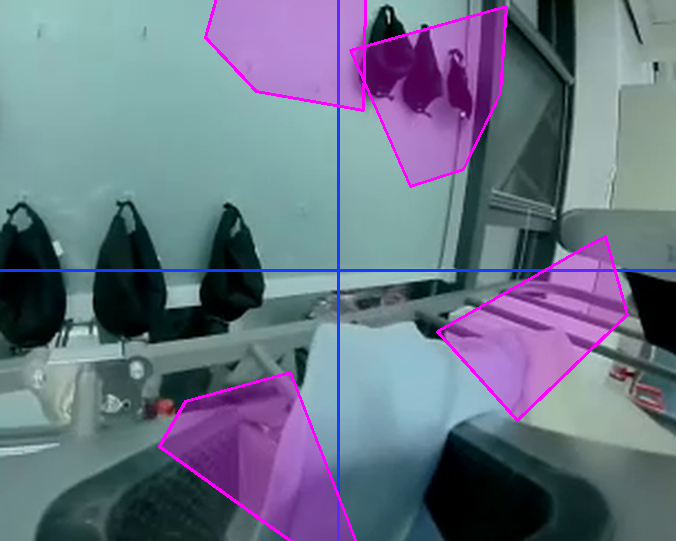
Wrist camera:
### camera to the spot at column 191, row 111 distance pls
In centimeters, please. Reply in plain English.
Measured from the camera, the spot at column 191, row 111 is 59.4 cm away.

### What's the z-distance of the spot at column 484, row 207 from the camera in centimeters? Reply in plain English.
The spot at column 484, row 207 lies at roughly 111.2 cm from the camera.

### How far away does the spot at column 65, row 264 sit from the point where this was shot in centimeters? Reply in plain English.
The depth of the spot at column 65, row 264 is 53.0 cm.

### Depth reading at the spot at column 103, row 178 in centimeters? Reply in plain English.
The spot at column 103, row 178 is at a depth of 53.3 cm.

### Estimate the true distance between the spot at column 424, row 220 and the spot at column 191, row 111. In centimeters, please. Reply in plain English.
The Euclidean distance from the spot at column 424, row 220 to the spot at column 191, row 111 measures 77.8 cm.

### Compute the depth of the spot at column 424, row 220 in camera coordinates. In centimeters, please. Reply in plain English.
The spot at column 424, row 220 is at a depth of 109.0 cm.

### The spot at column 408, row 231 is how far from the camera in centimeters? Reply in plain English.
The estimated depth of the spot at column 408, row 231 from the camera is 105.4 cm.

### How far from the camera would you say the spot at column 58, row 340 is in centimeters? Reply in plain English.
The spot at column 58, row 340 is at a depth of 53.7 cm.

